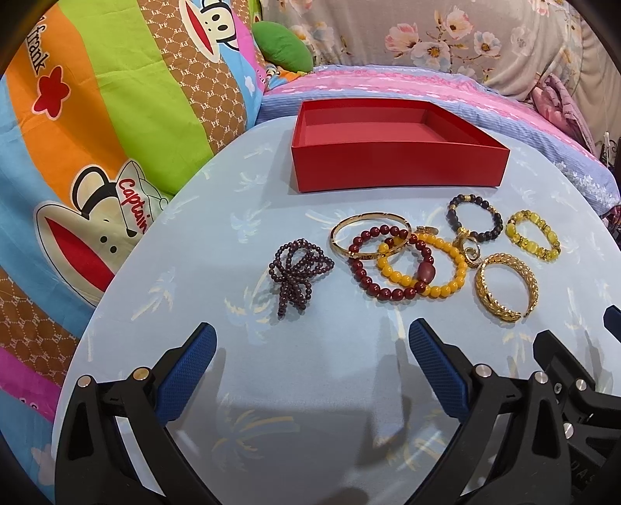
Q1. Which one is more distant from the lens: pixel <406, 168> or pixel <424, 270>? Reply in plain English.
A1. Comparing pixel <406, 168> with pixel <424, 270>, the object at greater depth is pixel <406, 168>.

Q2. Let me know the depth of pixel <199, 370>. Answer in inches. Reply in plain English.
A2. The estimated depth of pixel <199, 370> from the camera is 3.5in.

Q3. What's the camera depth reading for pixel <144, 230> in inches? Reply in plain English.
A3. The camera sees pixel <144, 230> at a depth of 11.1in.

Q4. I wonder if pixel <188, 63> is further away from the camera than pixel <437, 315>. True or false?
A4. true

